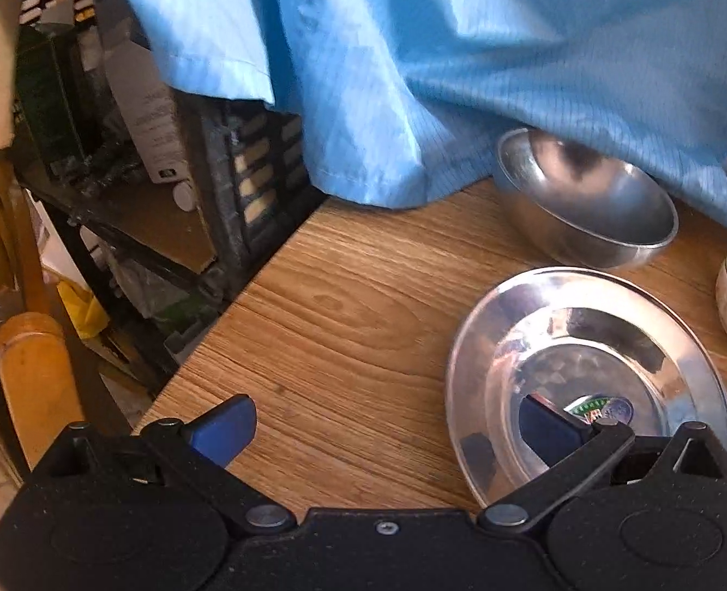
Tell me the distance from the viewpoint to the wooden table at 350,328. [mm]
204 mm, roughly.
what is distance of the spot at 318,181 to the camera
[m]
Around 0.226 m.
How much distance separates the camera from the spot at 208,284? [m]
Estimated at 0.259 m.
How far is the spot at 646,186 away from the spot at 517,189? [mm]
I'd say 114 mm.
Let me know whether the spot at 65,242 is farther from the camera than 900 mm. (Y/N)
N
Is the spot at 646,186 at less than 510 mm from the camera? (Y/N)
Y
